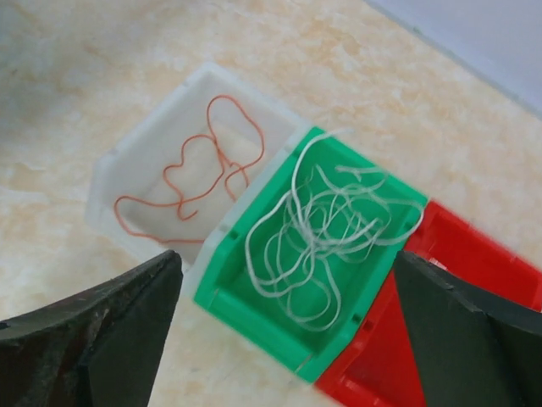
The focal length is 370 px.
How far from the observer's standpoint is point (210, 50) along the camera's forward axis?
0.454 m

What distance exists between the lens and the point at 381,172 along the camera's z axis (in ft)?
1.025

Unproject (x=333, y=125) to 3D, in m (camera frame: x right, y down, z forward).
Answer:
(0.073, -0.091, 0.423)

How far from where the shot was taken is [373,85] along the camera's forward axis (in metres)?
0.448

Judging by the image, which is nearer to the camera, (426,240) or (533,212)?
(426,240)

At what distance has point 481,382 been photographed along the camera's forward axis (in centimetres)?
7.8

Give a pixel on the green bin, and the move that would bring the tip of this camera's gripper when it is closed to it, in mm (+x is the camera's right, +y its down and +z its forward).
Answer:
[287,255], offset (9, 29, 207)

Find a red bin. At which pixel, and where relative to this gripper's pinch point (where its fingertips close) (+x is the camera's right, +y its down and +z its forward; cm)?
[482,264], offset (17.1, 3.0, 14.6)

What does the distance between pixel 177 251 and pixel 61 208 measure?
12.3 cm

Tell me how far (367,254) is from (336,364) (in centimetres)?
10.8

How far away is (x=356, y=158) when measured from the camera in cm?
31.7

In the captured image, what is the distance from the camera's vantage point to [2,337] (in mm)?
67

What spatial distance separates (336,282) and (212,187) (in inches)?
6.17

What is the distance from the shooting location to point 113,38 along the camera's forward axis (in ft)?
1.482

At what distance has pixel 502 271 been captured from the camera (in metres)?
0.290

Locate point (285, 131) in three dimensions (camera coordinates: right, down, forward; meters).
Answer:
(0.014, -0.067, 0.341)

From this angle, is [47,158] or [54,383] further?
[47,158]

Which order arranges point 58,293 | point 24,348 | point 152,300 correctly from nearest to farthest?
1. point 24,348
2. point 152,300
3. point 58,293

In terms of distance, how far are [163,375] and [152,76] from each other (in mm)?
318
